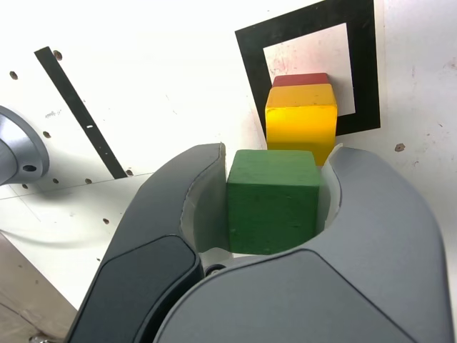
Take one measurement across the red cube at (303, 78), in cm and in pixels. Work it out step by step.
True span ≈ 4.0 cm
Opposite edges: (273, 81), (328, 77)
Apparent span = sqrt((328 - 273)^2 + (81 - 77)^2) = 55 px
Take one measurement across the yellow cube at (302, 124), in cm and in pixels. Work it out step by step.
True span ≈ 3.7 cm
Opposite edges: (266, 124), (335, 124)
Apparent span = 335 - 266 = 69 px
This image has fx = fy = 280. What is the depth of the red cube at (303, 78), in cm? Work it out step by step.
Depth = focal length * true span / apparent span = 280 * 4.0 / 55 = 20.4 cm
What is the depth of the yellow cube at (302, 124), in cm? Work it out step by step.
Depth = focal length * true span / apparent span = 280 * 3.7 / 69 = 15.0 cm
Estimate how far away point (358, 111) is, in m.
0.23
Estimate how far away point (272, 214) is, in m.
0.12
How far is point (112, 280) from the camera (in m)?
0.07
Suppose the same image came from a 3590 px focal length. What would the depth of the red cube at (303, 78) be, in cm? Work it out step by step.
Depth = focal length * true span / apparent span = 3590 * 4.0 / 55 = 261.1 cm
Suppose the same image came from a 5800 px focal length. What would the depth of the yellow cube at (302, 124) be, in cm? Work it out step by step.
Depth = focal length * true span / apparent span = 5800 * 3.7 / 69 = 311.0 cm
